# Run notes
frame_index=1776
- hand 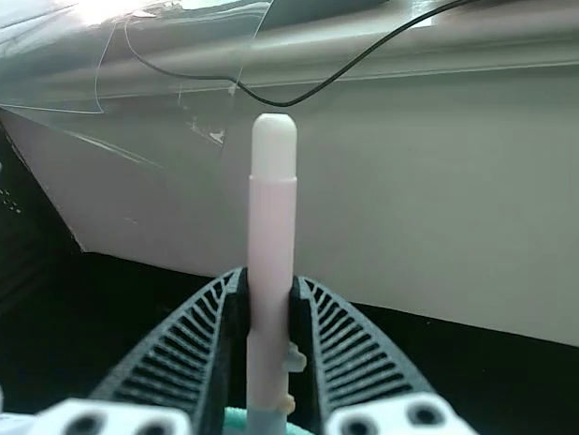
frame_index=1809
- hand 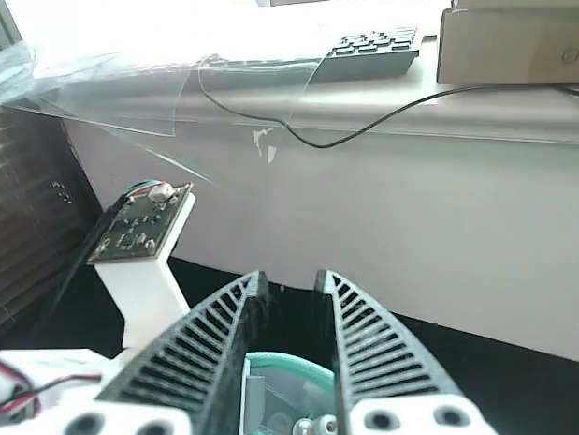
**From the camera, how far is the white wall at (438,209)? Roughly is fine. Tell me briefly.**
Around 389 millimetres.

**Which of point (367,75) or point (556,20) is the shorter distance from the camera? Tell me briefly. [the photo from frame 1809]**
I'd say point (556,20).

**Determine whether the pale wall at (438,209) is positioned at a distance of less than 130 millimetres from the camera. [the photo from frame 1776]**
no

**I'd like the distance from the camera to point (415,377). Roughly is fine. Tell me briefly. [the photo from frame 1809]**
It's about 87 millimetres away.

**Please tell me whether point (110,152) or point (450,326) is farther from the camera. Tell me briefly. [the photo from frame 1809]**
The farther one is point (110,152).

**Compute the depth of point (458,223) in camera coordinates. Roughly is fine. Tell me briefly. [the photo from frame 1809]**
Roughly 388 millimetres.

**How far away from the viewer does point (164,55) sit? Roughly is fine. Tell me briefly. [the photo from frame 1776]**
Looks like 295 millimetres.

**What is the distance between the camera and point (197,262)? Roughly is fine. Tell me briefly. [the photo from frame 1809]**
That's 656 millimetres.

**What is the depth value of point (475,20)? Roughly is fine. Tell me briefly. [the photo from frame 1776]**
It's 208 millimetres away.

